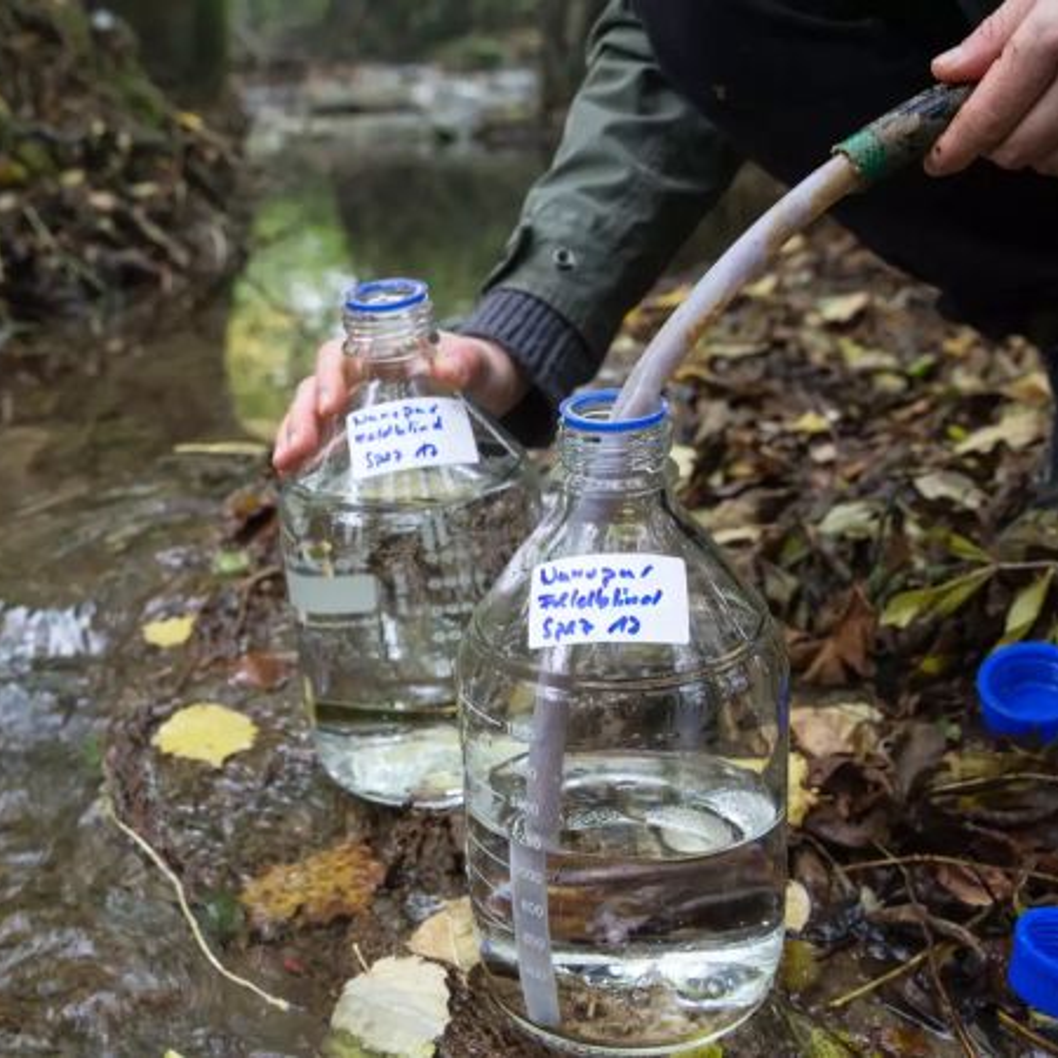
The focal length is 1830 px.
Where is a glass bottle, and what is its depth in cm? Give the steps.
Pixel: (398, 553)
Edges: (384, 802), (412, 280)
Size in the image = sqrt((412 - 384)^2 + (802 - 280)^2) = 523 px
Real size: about 23.6 cm
Depth = focal length * real size / size in the image = 1830 * 23.6 / 523 = 82.6 cm
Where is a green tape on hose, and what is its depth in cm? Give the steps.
Pixel: (901, 132)
Edges: (852, 168), (969, 85)
Size in the image = sqrt((969 - 852)^2 + (168 - 85)^2) = 143 px
Real size: about 4.9 cm
Depth = focal length * real size / size in the image = 1830 * 4.9 / 143 = 62.7 cm
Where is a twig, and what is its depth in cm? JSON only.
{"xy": [951, 864], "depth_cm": 73.7}
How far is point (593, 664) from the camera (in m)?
0.655
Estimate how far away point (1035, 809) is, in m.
0.758
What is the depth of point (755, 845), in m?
0.655
